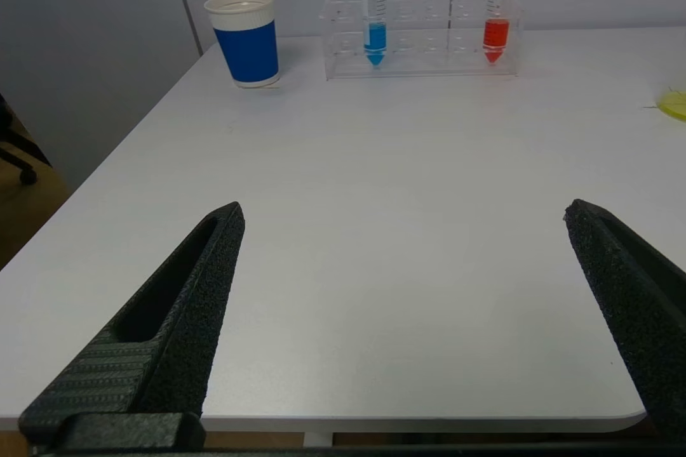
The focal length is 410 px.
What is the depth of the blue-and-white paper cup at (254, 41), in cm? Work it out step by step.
Physical span ≈ 6.4 cm
Endpoints: (220, 44), (275, 40)
Apparent span = √((275 − 220)² + (44 − 40)²) = 55 px
Distance = focal length × physical span / apparent span = 410 × 6.4 / 55 = 47.7 cm
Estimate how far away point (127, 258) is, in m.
0.30
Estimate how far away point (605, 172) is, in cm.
34.7
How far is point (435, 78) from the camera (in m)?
0.50
